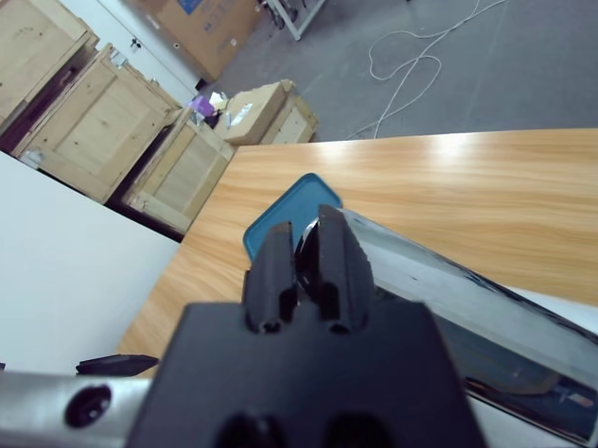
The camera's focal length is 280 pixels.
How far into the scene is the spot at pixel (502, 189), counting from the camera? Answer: About 0.399 meters.
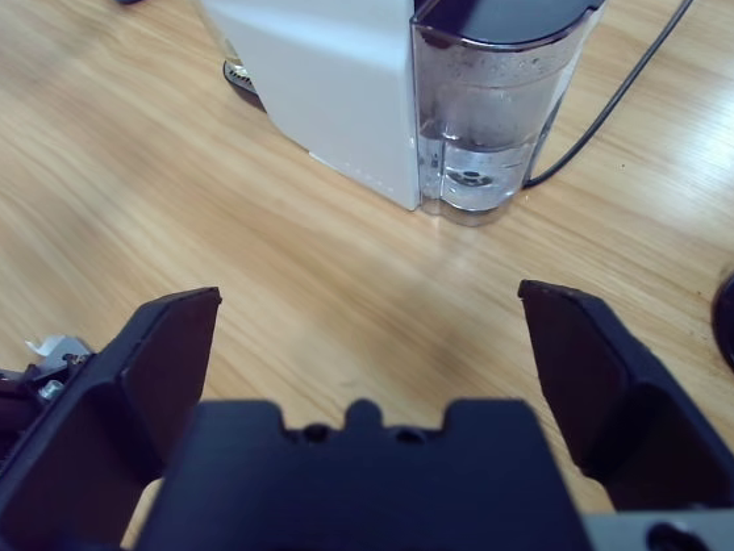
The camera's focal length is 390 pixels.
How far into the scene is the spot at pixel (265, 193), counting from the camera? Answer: About 0.384 meters.
